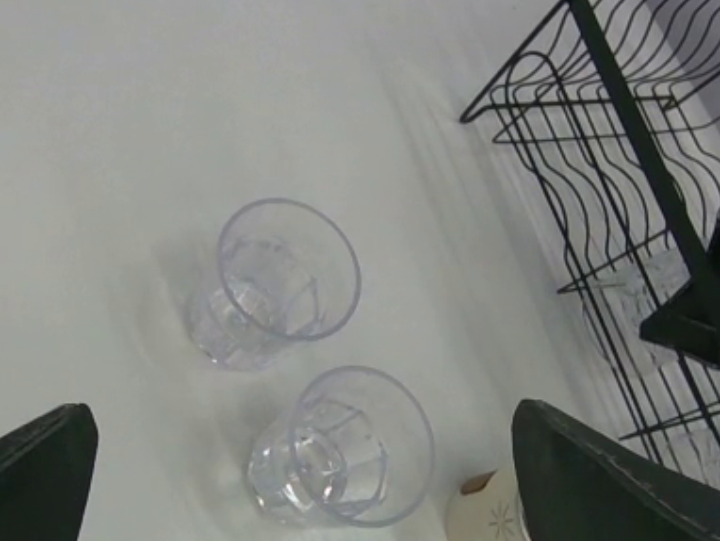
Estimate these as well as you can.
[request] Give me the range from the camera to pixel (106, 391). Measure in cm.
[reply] 40.8 cm or so.
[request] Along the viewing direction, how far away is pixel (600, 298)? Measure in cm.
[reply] Close to 62.6 cm.
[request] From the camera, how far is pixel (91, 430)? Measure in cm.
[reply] Depth: 14.5 cm.
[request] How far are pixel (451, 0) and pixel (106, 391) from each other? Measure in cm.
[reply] Looks like 48.2 cm.
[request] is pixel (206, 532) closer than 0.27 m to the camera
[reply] nope
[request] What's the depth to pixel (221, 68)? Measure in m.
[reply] Pixel (221, 68) sits about 0.543 m away.
